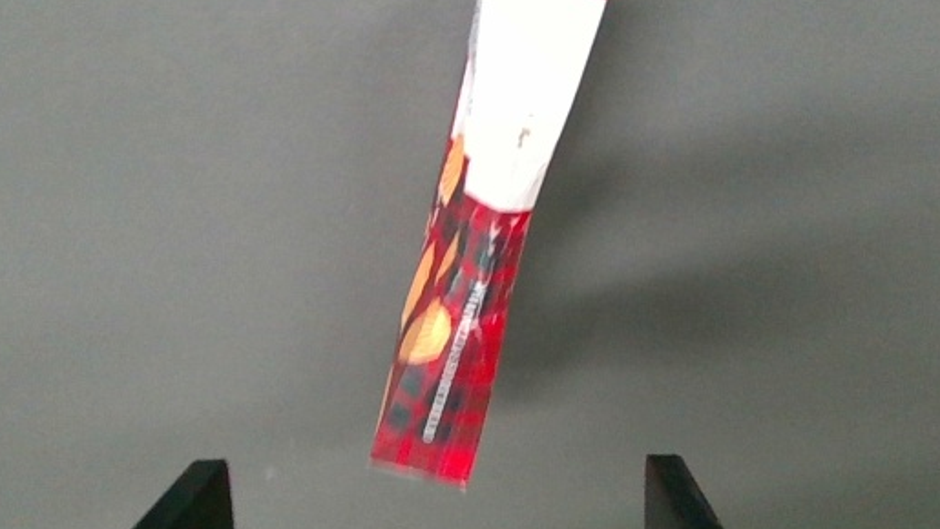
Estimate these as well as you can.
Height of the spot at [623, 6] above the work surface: 0 cm
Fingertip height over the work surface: 20 cm
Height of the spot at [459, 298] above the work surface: 11 cm
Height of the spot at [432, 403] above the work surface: 11 cm
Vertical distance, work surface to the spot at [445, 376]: 11 cm
